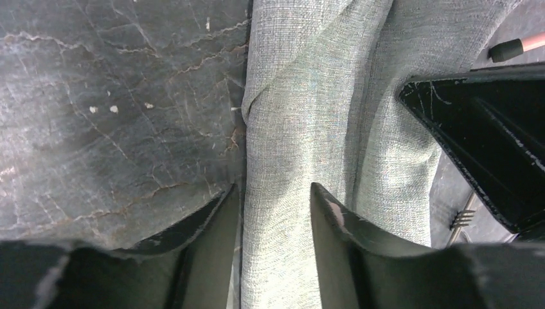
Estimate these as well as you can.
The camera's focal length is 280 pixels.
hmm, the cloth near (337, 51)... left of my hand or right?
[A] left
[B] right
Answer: B
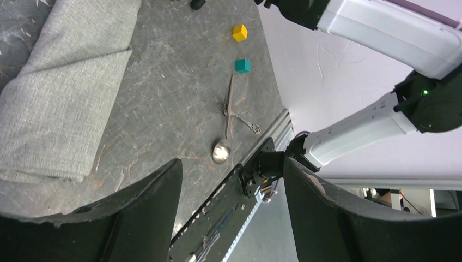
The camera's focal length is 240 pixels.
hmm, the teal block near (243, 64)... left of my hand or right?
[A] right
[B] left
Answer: A
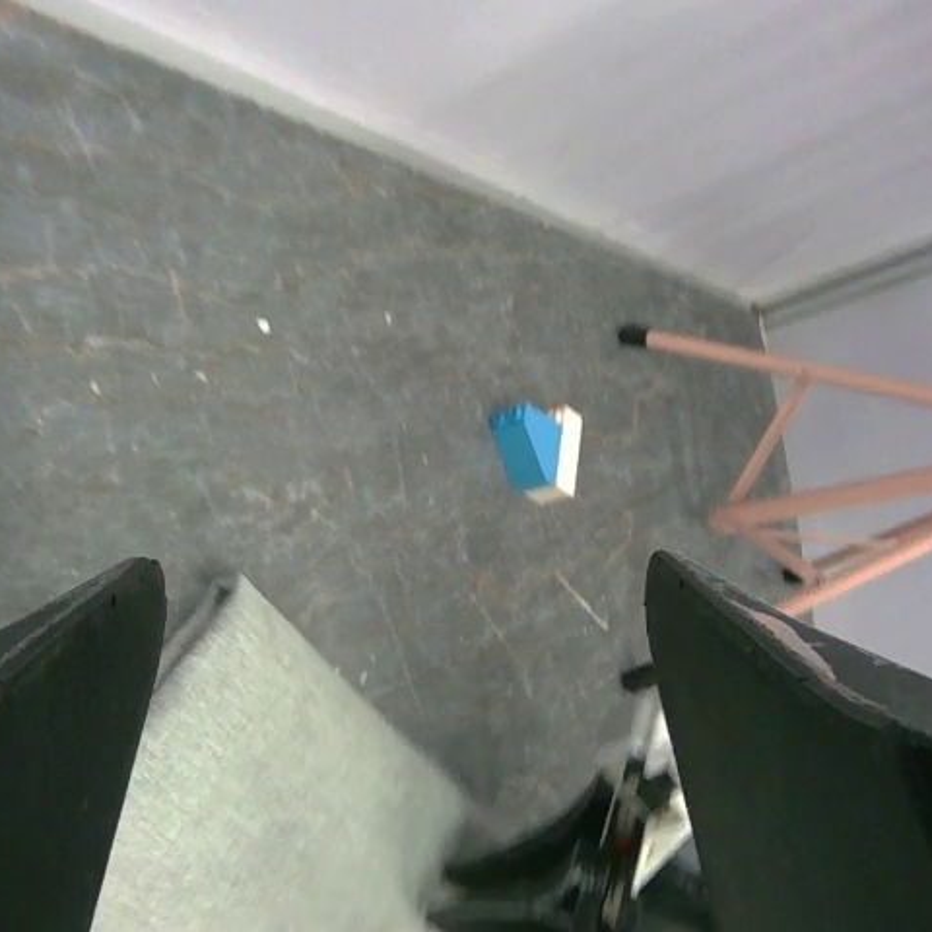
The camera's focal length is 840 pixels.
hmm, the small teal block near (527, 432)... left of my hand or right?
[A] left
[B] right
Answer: B
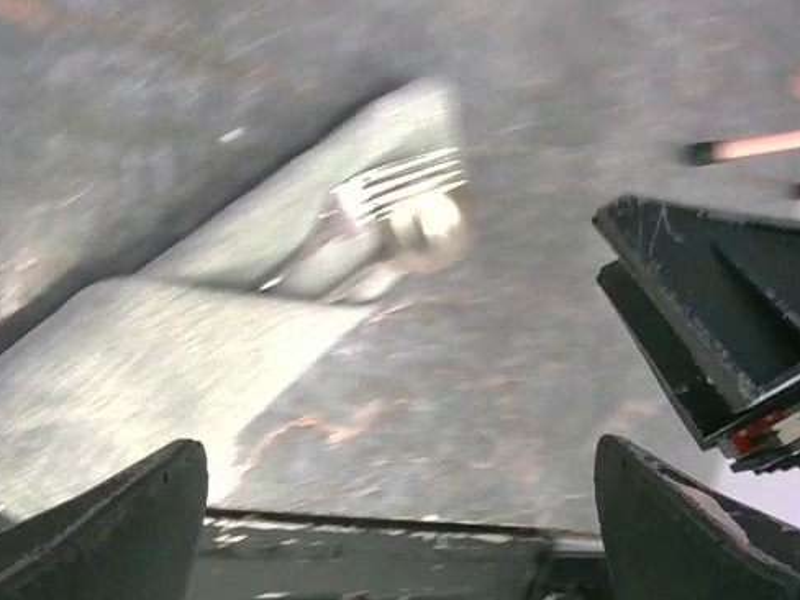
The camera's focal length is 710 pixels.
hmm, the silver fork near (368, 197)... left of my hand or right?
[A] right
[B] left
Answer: B
